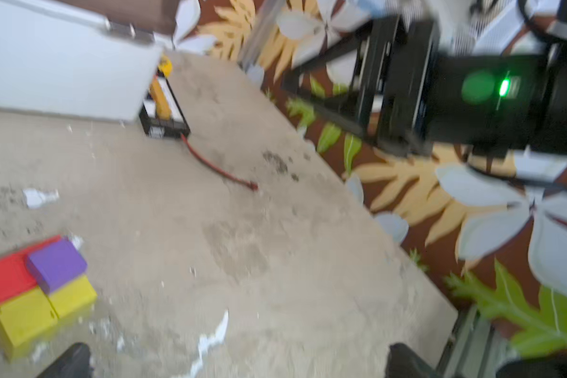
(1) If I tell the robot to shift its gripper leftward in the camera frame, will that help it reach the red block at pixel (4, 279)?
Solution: Yes
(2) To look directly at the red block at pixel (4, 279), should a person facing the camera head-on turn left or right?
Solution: Right
